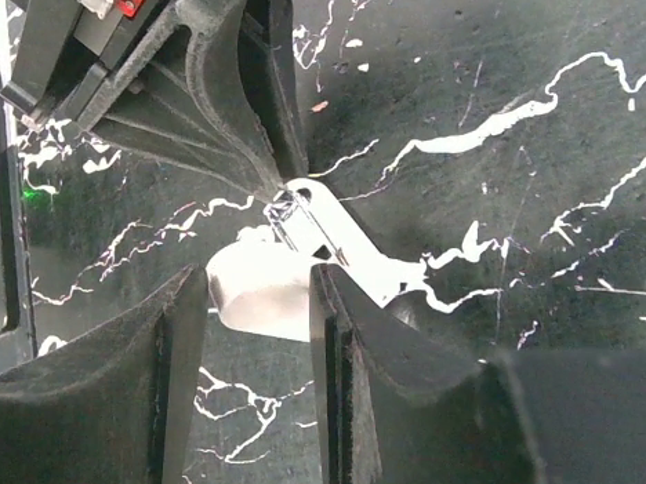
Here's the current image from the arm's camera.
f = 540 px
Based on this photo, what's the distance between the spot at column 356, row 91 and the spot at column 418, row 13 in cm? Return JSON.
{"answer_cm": 3.7}

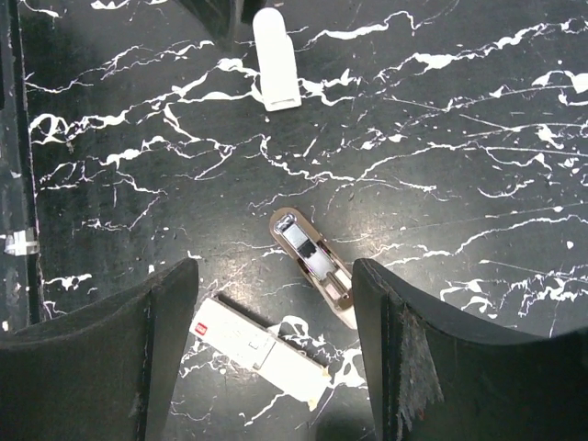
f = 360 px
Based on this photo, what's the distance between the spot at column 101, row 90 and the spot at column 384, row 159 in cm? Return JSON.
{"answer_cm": 24.5}

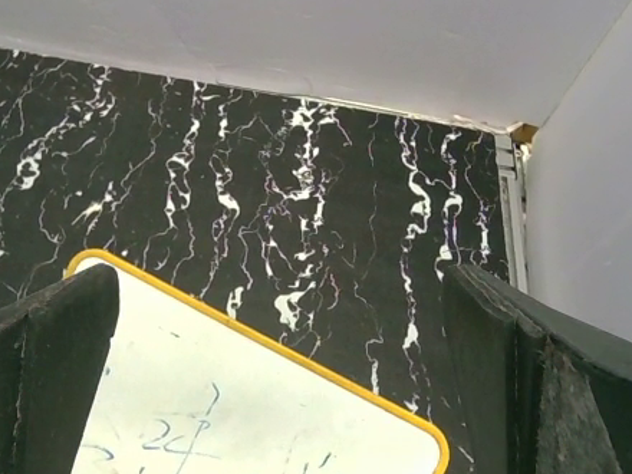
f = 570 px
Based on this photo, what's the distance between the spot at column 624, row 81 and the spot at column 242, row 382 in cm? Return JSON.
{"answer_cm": 47.0}

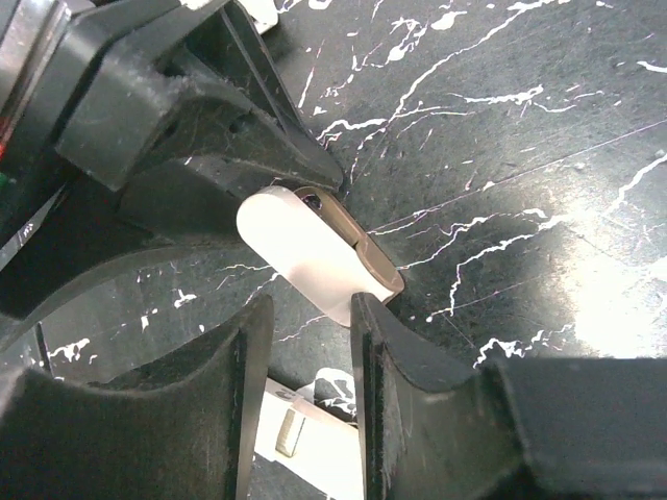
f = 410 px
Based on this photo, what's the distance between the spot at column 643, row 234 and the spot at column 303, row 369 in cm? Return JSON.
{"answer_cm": 14.8}

